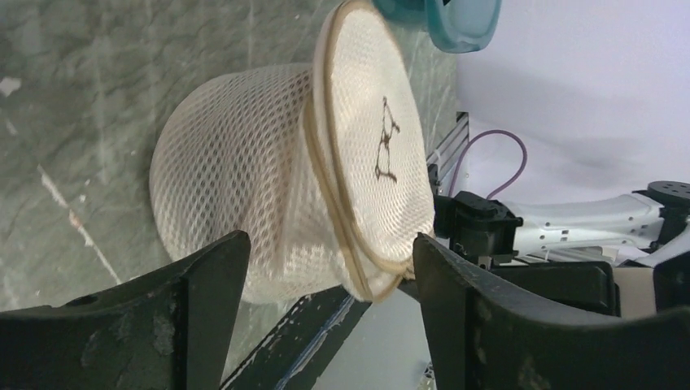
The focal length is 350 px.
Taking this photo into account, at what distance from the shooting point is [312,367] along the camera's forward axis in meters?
0.40

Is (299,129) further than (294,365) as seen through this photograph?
No

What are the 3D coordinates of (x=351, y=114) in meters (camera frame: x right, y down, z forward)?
(0.004, -0.041, 0.174)

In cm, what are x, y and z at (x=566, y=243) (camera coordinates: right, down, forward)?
(28.8, 6.0, 45.0)

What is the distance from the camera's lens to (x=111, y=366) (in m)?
0.06

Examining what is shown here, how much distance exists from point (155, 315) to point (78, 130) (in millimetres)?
155

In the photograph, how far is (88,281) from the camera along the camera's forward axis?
0.647 feet

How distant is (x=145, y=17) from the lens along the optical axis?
19.7cm

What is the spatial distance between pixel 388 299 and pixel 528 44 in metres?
0.48

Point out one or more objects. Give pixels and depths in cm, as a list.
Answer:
- bag [244, 171]: 17.4 cm

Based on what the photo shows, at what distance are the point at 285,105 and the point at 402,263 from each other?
0.11 metres

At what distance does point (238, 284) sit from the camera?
135 mm

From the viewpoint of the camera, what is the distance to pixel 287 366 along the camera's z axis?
14.26 inches

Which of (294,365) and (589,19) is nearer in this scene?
(294,365)

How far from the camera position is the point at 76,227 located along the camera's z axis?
7.41 inches

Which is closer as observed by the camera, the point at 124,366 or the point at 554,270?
the point at 124,366

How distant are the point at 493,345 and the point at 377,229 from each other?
5.02 inches

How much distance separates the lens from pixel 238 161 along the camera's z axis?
177 millimetres
